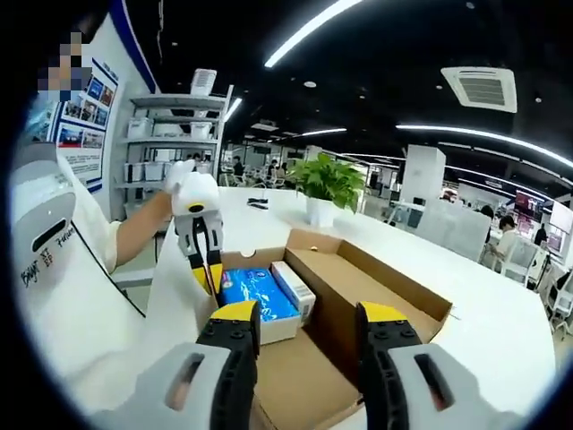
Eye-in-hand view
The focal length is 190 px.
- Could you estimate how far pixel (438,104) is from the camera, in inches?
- 81.5 inches
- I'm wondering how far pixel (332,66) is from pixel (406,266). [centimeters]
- 291.3 centimeters
